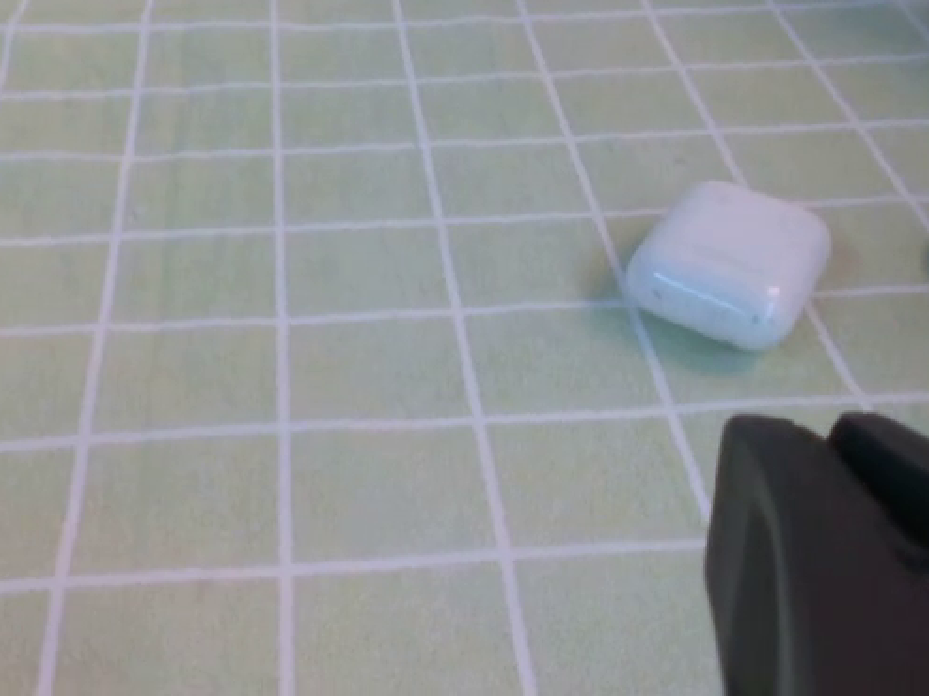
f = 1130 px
Relative to the camera, the white case located at (726, 262) sits at a depth of 29.7 cm.
The white case located at (726, 262) is approximately 4.3 cm in width.
